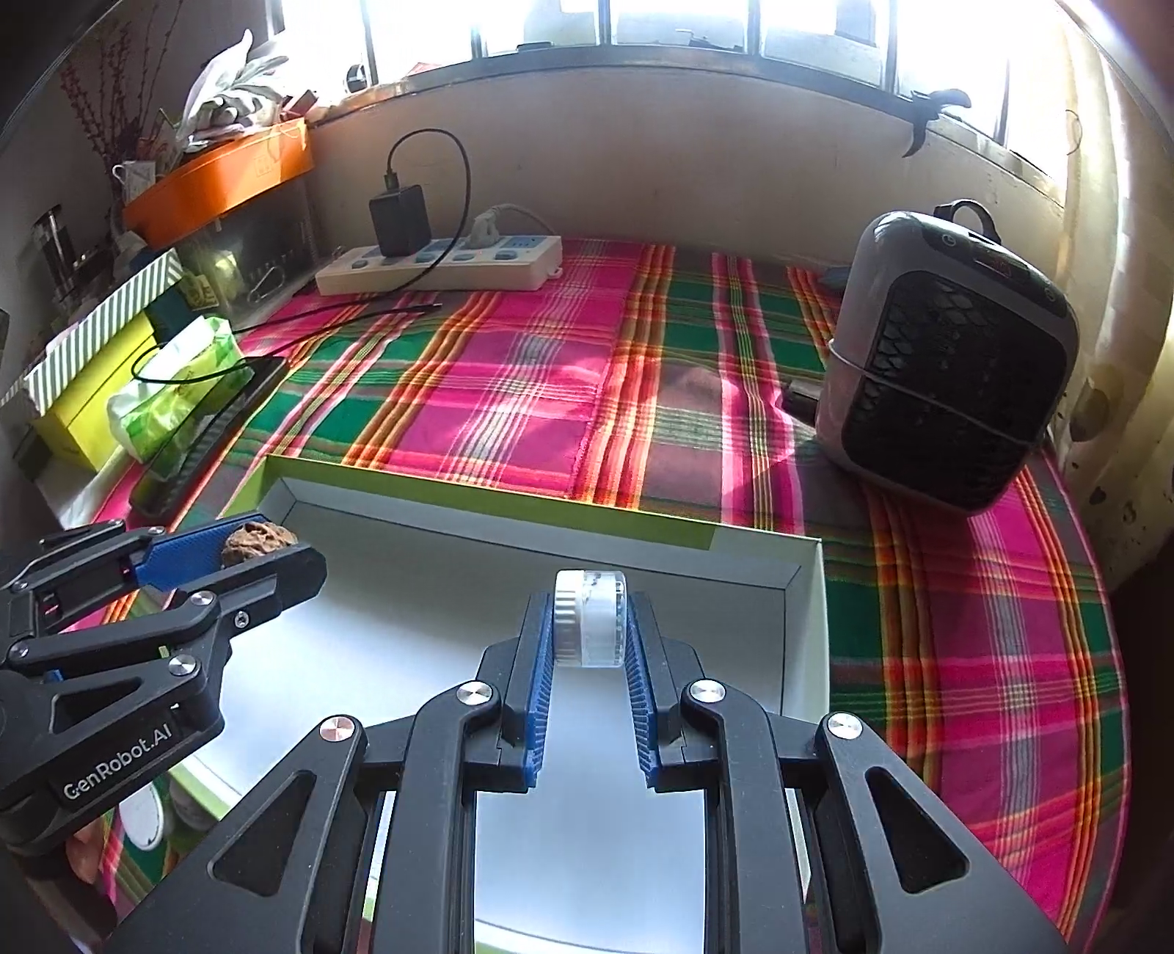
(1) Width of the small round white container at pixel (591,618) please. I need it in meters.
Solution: approx. 0.017 meters
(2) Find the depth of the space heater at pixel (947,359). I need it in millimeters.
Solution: approx. 132 millimeters
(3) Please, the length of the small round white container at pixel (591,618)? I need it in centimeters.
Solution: approx. 2.6 centimeters
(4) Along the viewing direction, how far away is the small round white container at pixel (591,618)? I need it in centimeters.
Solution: approx. 10.5 centimeters
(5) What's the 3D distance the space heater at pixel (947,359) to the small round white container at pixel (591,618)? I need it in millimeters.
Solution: approx. 169 millimeters
